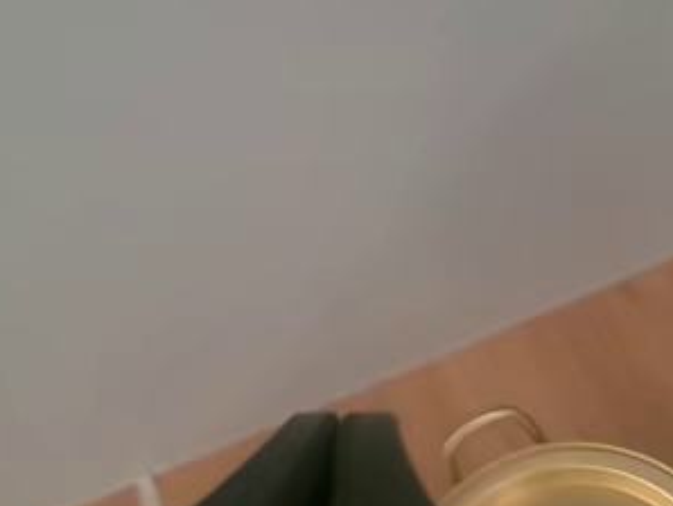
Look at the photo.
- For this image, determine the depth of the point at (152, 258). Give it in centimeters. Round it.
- 44 cm or so.
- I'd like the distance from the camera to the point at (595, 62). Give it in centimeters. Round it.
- I'd estimate 42 cm.
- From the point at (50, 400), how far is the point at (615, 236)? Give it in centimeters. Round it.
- Around 35 cm.
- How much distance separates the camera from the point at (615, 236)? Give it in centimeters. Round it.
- 54 cm, roughly.
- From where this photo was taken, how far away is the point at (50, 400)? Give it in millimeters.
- It's roughly 506 mm from the lens.
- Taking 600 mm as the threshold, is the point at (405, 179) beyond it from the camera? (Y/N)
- N
